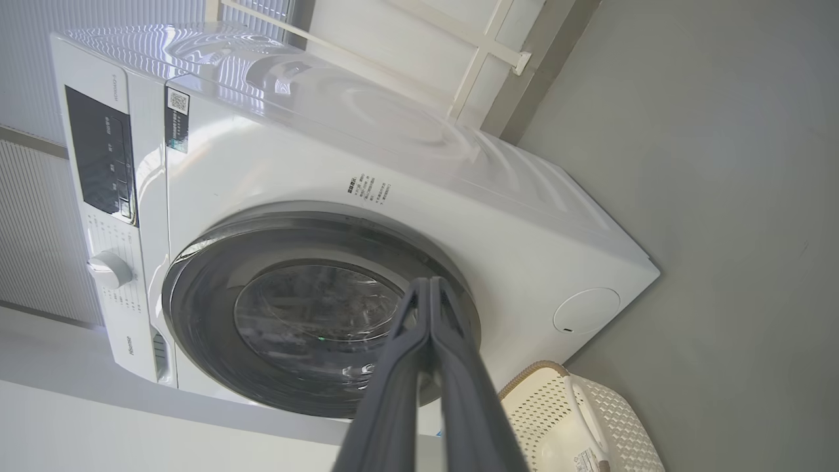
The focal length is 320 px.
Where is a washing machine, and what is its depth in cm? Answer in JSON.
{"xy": [284, 192], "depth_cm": 36.2}
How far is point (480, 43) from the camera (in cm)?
90.4
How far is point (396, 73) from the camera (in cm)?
95.9
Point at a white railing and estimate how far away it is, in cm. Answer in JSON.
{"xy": [479, 38], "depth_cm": 89.8}
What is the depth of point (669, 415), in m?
0.390
